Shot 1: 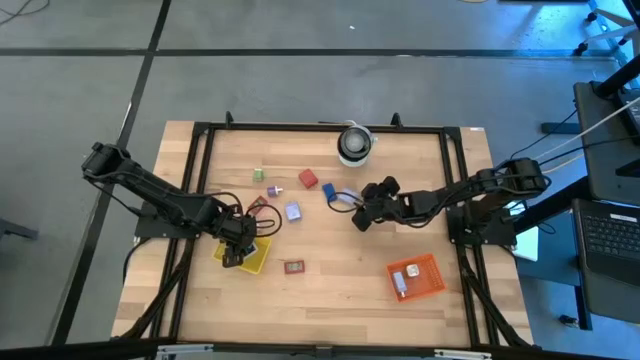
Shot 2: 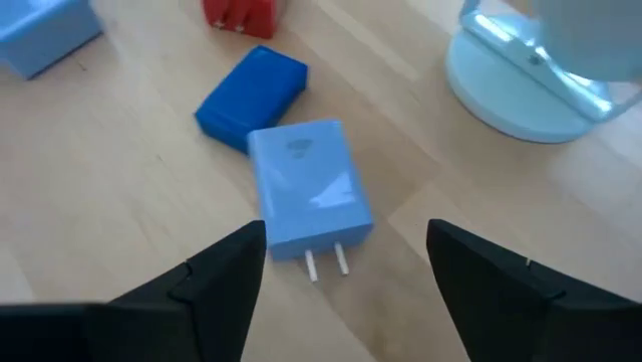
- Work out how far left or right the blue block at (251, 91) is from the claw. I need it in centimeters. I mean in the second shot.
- For the blue block at (251, 91): 5cm left.
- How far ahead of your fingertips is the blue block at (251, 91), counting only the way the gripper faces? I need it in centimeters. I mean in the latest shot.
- Roughly 8cm.
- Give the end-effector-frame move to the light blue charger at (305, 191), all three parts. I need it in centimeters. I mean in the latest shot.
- 2cm left, 0cm up and 3cm forward in the hand's frame.
